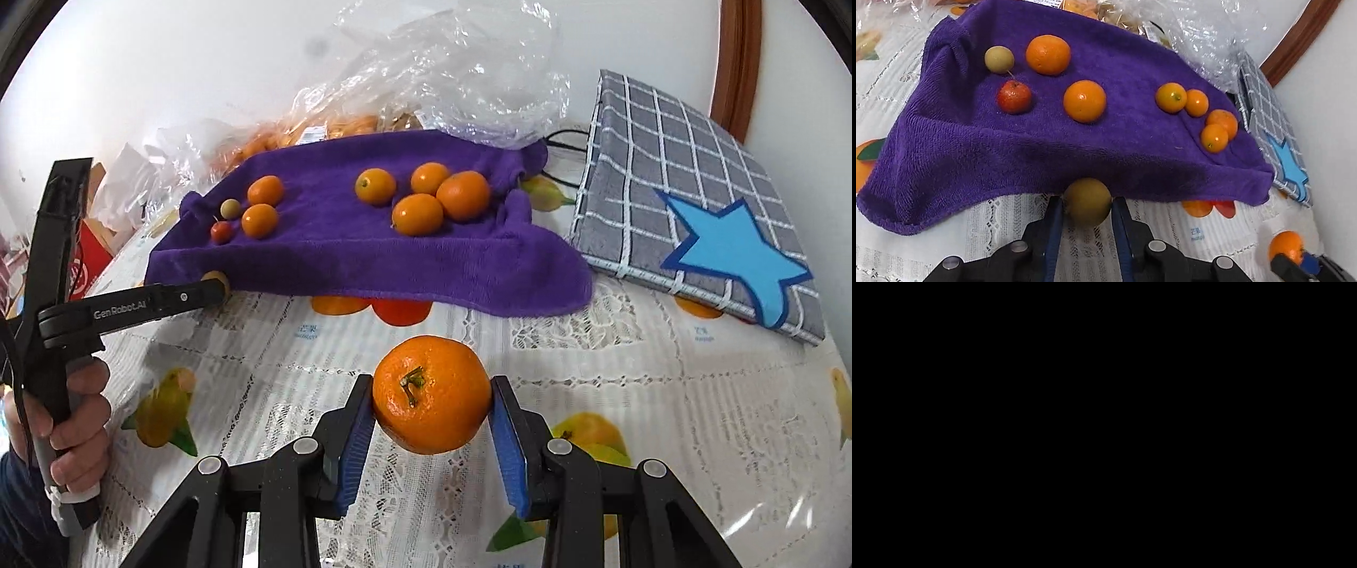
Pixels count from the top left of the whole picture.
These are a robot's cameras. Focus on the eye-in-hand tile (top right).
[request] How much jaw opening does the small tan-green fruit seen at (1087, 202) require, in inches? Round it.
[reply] It measures about 1 in.
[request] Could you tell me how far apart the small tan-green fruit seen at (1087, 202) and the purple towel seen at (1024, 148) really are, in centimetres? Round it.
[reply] About 4 cm, straight-line.
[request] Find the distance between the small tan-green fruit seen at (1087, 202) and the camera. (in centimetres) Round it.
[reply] About 11 cm.
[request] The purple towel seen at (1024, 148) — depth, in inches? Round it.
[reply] Close to 4 in.
